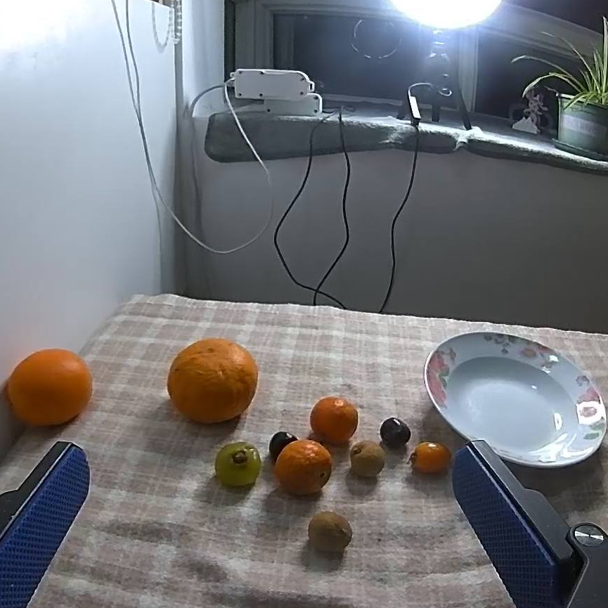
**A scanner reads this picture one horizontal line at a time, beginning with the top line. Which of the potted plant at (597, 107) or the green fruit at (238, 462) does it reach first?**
the potted plant

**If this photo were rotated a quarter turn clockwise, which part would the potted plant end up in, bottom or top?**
bottom

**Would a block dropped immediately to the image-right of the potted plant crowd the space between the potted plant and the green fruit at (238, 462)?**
no

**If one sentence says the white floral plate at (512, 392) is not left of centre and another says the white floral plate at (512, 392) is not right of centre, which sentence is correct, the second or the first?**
the first

